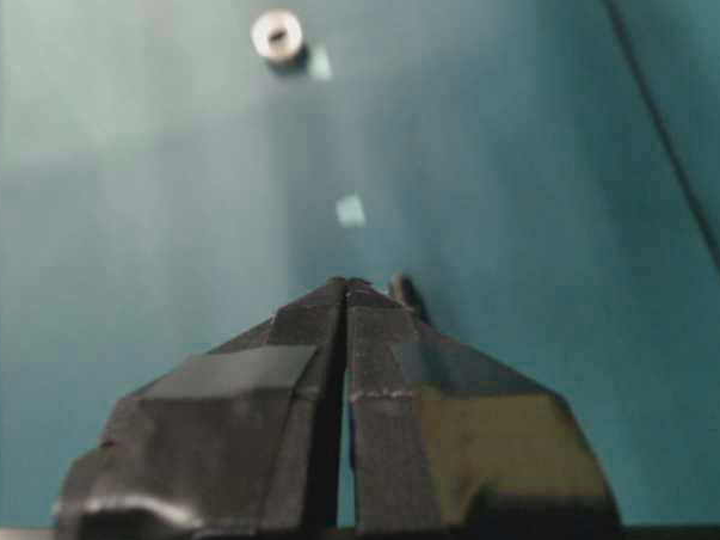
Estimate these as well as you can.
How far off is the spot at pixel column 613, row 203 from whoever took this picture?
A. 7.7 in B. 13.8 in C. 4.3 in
B.
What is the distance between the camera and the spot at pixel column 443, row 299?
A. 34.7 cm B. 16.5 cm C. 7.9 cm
A.
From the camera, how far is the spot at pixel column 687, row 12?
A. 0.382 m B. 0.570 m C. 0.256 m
A.
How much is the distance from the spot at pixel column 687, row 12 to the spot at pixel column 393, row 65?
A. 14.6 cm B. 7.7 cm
A.
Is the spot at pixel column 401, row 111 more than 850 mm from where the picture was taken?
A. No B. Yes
A.
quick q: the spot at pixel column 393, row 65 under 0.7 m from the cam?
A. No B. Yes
B.
